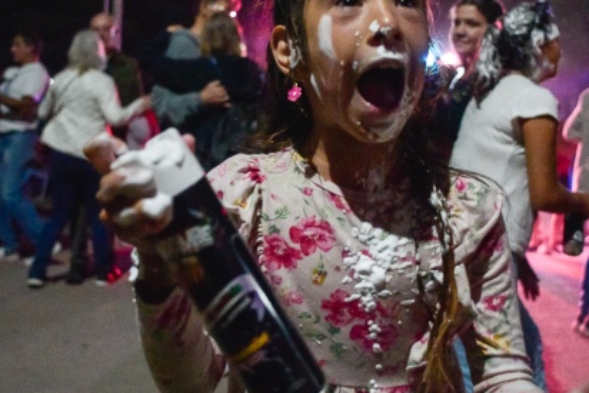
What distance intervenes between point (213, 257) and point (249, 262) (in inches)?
2.6

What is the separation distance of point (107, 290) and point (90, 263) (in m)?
0.87

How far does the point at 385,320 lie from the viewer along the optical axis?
1.47m

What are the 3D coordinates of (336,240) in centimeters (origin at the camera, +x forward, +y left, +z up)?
(148, -9, -9)

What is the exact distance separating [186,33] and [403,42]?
4021 millimetres

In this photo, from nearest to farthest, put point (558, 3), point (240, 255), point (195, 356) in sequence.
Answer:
point (240, 255) < point (195, 356) < point (558, 3)

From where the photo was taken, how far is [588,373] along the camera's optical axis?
481 cm

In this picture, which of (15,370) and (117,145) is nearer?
(117,145)

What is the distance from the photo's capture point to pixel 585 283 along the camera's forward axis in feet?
18.8

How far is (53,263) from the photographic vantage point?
737 cm

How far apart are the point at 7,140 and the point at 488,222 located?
646 centimetres

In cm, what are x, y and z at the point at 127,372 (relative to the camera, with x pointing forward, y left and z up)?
(464, 107, -112)

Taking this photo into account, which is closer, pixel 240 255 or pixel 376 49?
pixel 240 255

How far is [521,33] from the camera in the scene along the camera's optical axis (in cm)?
314

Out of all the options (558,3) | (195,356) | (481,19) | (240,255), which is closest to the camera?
(240,255)

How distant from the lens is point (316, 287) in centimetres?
146

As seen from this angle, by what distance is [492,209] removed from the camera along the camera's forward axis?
1.56 m

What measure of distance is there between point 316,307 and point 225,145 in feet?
11.0

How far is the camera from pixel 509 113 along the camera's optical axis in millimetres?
3049

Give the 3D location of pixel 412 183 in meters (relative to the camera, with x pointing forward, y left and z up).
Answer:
(1.59, -0.26, 0.03)

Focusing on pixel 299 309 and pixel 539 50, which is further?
pixel 539 50

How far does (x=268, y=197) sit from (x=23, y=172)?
626cm

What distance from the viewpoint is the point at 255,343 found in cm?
107
